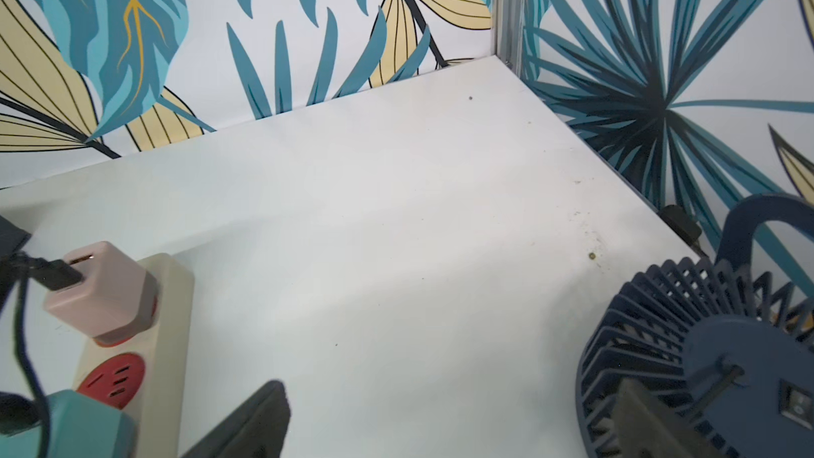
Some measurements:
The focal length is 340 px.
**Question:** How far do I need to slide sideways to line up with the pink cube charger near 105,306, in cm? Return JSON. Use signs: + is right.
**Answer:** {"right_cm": -20.2}

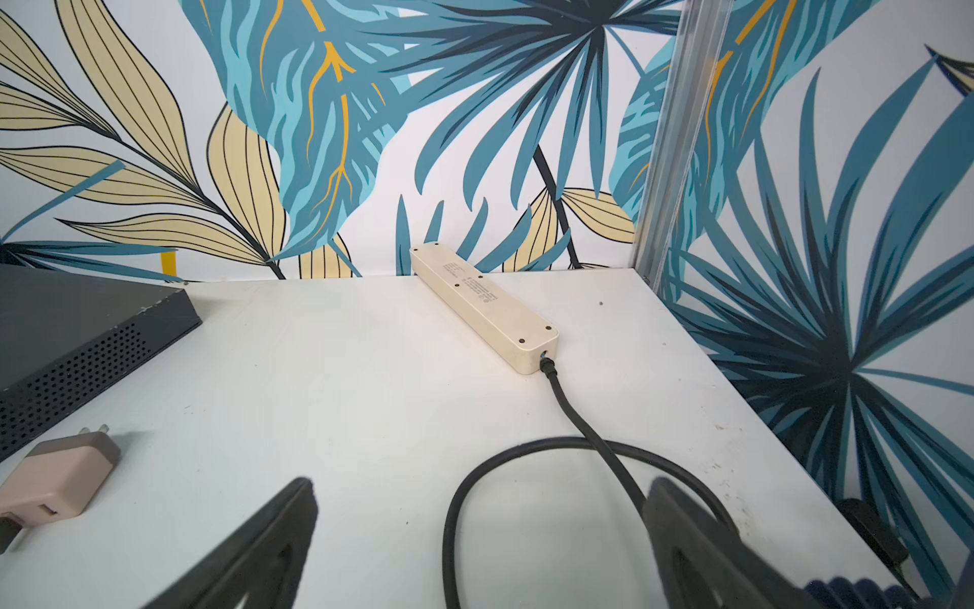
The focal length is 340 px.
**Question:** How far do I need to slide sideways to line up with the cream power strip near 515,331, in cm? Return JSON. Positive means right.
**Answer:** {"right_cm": 3.2}

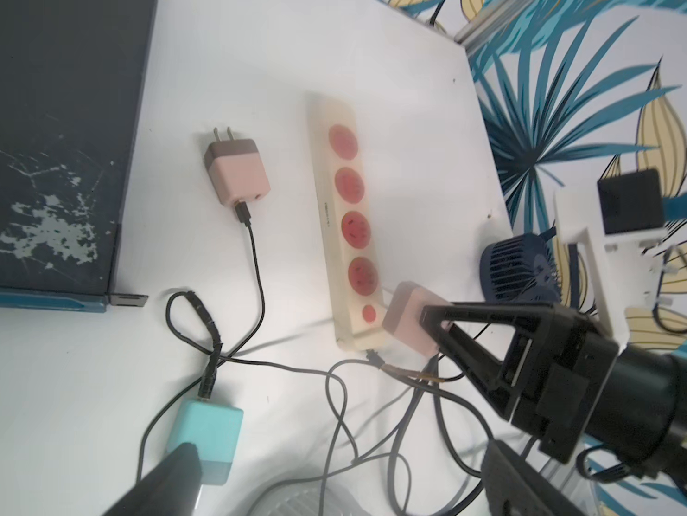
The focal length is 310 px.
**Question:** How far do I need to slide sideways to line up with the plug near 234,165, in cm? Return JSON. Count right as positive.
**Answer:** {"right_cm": -8.7}

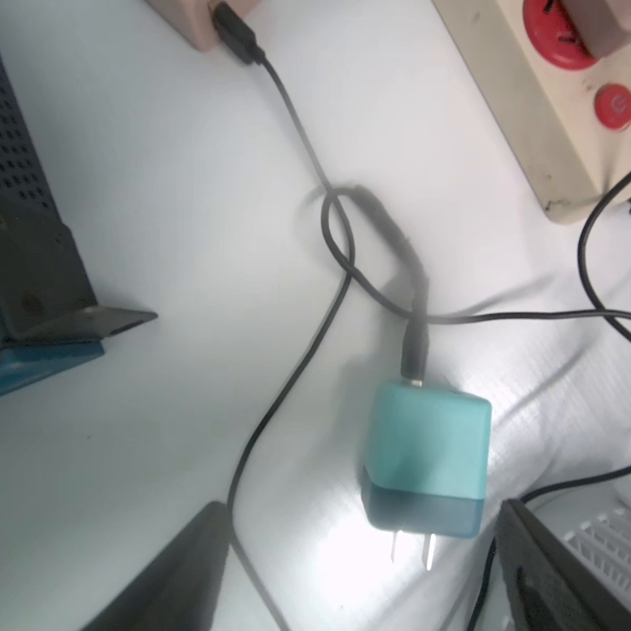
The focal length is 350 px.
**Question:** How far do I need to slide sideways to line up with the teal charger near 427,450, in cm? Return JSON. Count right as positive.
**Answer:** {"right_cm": 2.3}

